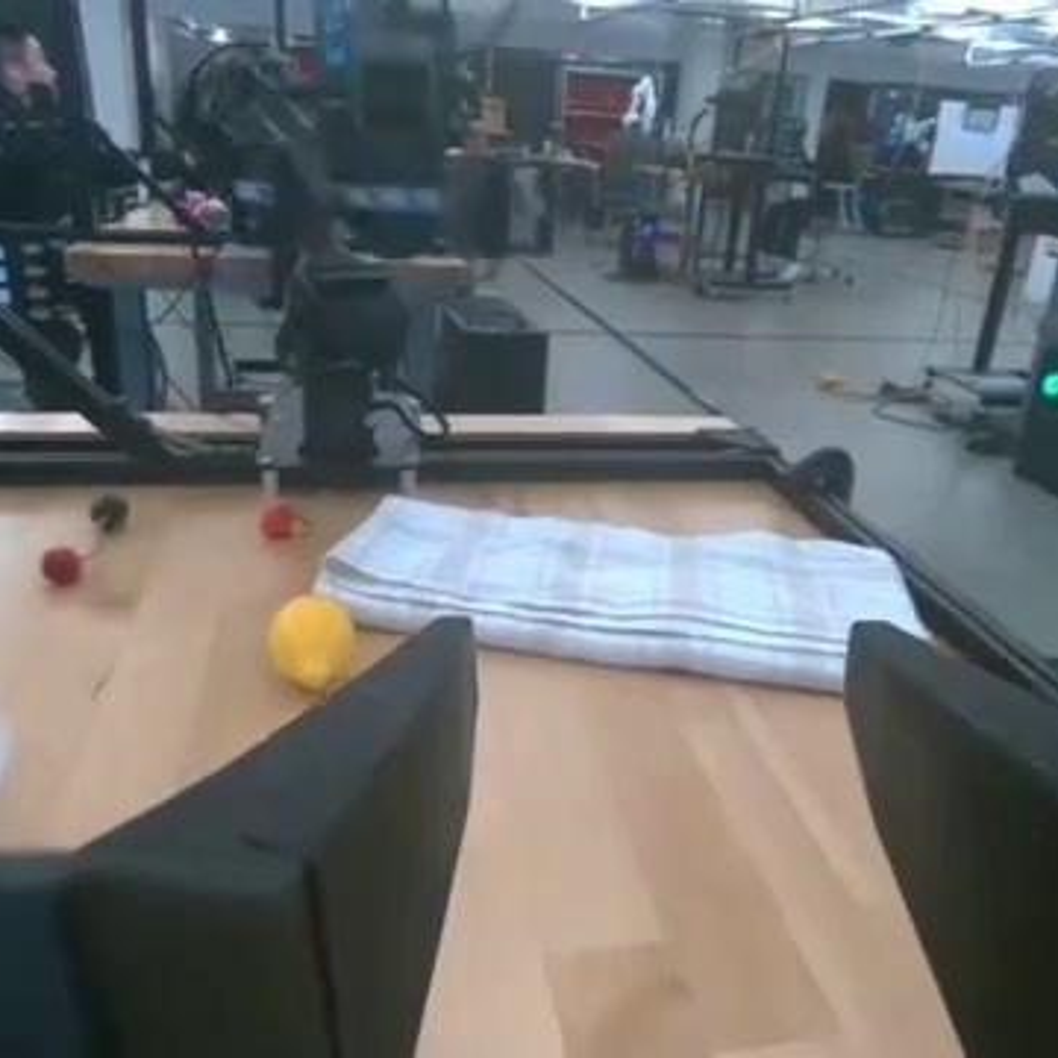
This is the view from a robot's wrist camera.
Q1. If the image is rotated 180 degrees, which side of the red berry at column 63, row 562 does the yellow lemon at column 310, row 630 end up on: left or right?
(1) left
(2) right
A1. (1)

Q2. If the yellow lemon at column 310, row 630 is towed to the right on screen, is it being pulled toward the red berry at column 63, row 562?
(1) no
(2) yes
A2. (1)

